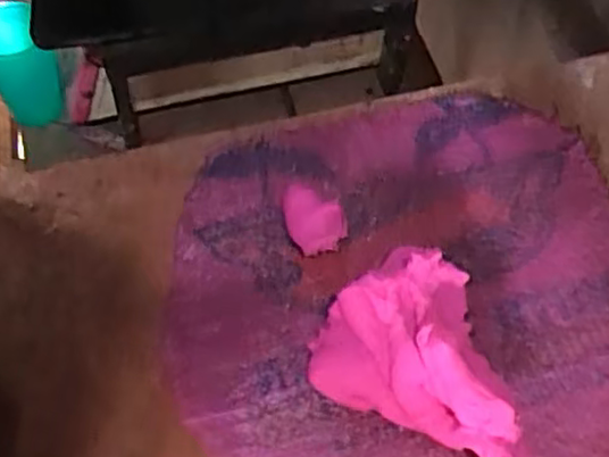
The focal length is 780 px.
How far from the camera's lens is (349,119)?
0.588 metres

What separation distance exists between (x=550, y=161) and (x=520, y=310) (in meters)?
0.126

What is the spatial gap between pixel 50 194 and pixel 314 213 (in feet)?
0.614

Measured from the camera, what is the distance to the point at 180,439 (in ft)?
1.565

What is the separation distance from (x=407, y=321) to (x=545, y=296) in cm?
11.9

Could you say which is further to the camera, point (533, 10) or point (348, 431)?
point (533, 10)

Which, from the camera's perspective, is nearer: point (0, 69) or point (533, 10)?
point (0, 69)

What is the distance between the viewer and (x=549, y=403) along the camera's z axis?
497 millimetres

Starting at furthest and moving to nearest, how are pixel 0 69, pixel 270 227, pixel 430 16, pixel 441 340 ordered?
1. pixel 430 16
2. pixel 0 69
3. pixel 270 227
4. pixel 441 340

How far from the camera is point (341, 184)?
57.1 cm

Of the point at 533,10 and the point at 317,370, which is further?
the point at 533,10

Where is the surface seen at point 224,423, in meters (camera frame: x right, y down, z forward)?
(-0.049, 0.120, 0.483)

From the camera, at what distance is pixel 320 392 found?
0.473 m

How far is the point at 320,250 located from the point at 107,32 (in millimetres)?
307

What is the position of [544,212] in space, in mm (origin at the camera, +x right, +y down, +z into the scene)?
(175, -12, 567)

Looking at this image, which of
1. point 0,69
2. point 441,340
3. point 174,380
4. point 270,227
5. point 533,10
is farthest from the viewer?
point 533,10

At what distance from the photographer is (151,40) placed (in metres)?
0.689

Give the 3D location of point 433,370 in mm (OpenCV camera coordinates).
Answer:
(75, 82, 453)

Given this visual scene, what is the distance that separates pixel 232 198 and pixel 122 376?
143 millimetres

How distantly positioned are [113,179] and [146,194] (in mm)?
28

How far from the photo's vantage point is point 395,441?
48.4cm

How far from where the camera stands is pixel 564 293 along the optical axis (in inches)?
21.11

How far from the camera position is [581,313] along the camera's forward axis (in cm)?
52.9
